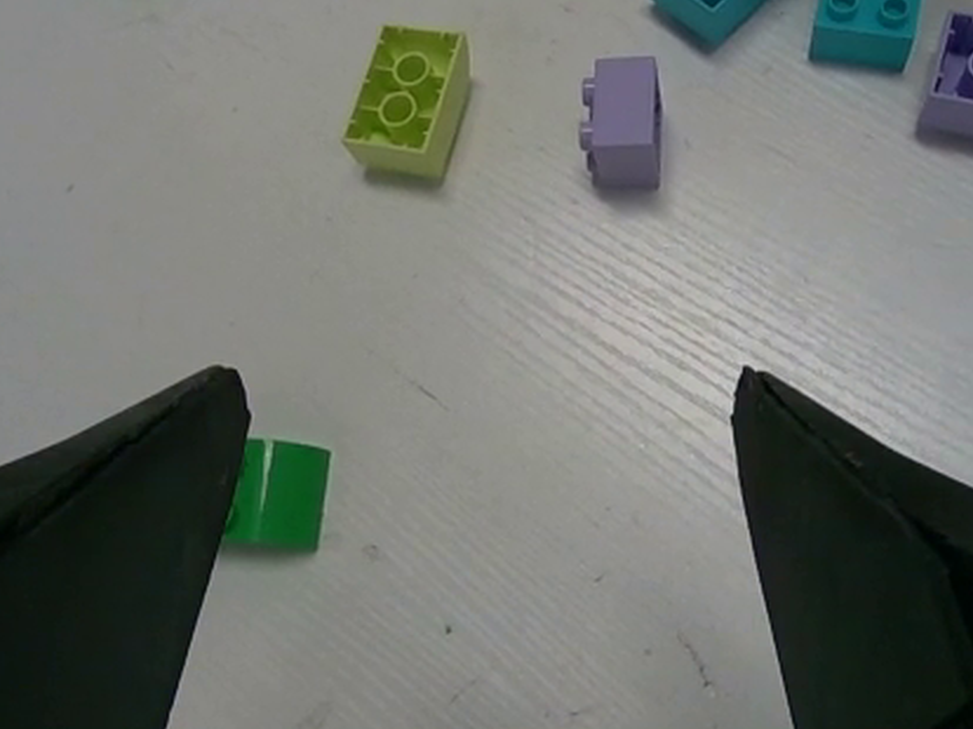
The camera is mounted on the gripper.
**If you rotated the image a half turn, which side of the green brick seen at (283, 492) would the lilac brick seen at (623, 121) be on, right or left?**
left

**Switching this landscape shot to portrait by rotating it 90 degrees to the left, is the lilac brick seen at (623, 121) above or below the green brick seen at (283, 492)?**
above

